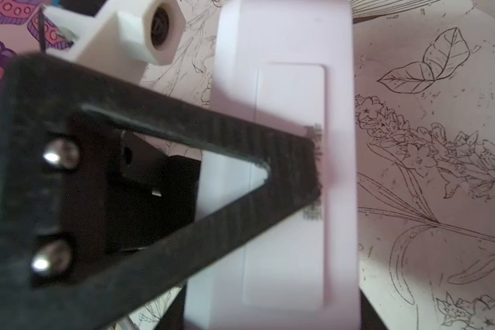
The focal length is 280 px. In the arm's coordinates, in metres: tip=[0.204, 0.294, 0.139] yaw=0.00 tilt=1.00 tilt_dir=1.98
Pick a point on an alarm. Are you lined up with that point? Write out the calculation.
Alarm: pixel (289, 261)
Where the gripper would land, going straight down: (268, 299)
Offset right in the picture ≈ 0.018 m
Offset up in the picture ≈ 0.010 m
Picture right, in the arm's axes = (cos(yaw), sin(yaw)) = (cos(0.00), sin(0.00)) = (1.000, 0.000)
Picture up, in the arm's axes = (-sin(yaw), cos(yaw)) = (0.000, 1.000)
Move = offset right × picture right + offset up × picture up = 0.018 × (1.000, 0.000) + 0.010 × (0.000, 1.000) = (0.018, 0.010) m
Goal = tip + move = (0.204, 0.294) + (0.018, 0.010) = (0.222, 0.304) m
Length of the move = √(0.018² + 0.010²) = 0.021 m
Lined up (within 0.02 m)? 0.021 ≥ 0.02, so no
